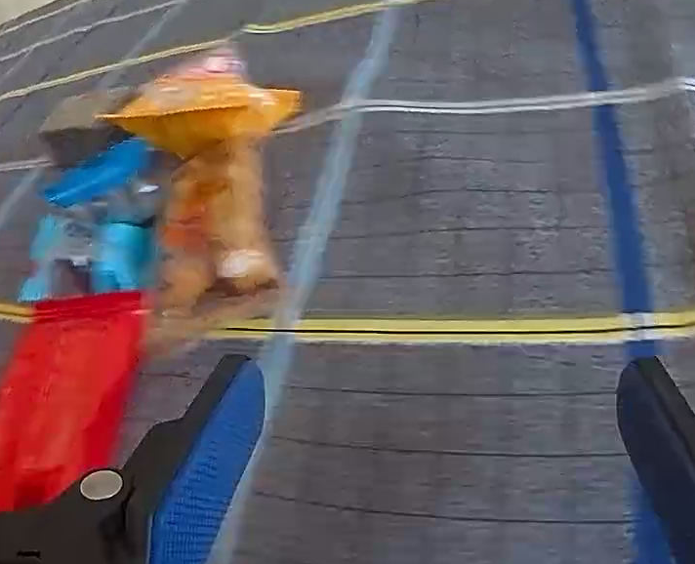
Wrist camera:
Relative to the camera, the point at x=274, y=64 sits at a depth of 31.1 cm.
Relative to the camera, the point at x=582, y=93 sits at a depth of 21.7 cm.
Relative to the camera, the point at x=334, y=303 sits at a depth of 18.7 cm.
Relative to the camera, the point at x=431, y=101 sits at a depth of 24.2 cm.
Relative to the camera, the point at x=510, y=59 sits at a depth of 24.8 cm.
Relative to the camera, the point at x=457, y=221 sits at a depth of 19.3 cm.
